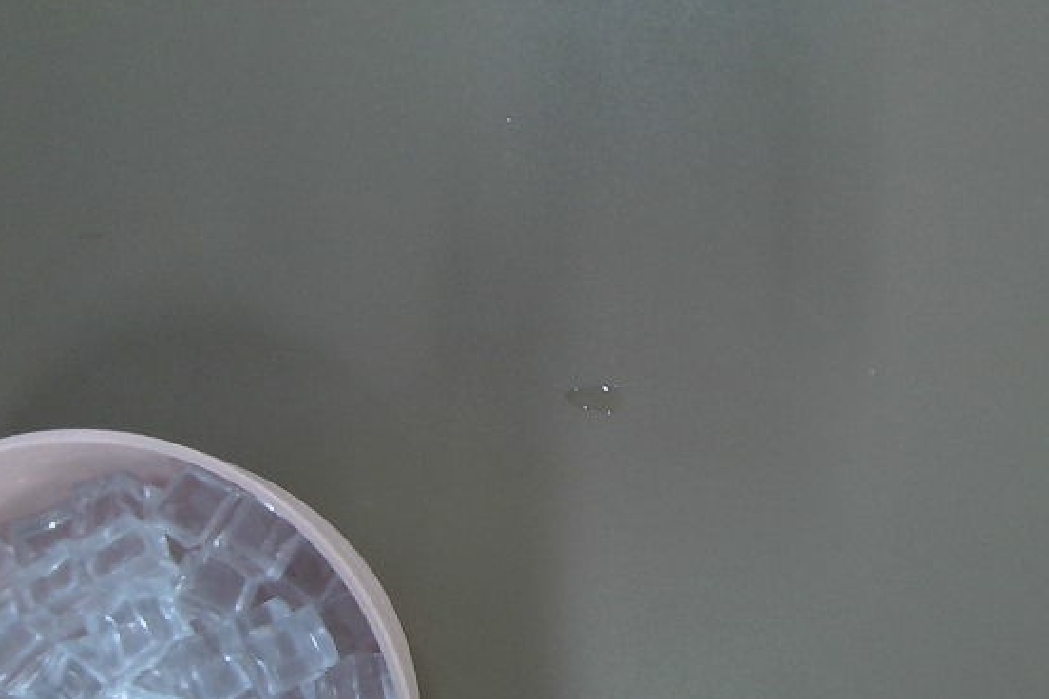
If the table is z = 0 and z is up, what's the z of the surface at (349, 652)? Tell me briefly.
Its height is 5.3 cm.
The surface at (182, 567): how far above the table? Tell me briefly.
It's 5.8 cm up.
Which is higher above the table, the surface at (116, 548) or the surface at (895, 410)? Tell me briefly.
The surface at (116, 548) is higher.
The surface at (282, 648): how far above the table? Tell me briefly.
Its height is 5.7 cm.
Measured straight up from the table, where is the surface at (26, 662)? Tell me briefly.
It's 6.2 cm up.
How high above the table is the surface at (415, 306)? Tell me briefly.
It's 0.0 cm up.
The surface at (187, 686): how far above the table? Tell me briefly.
It's 6.3 cm up.
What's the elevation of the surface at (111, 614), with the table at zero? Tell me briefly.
Its height is 6.1 cm.
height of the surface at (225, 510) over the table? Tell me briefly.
Its height is 6.0 cm.
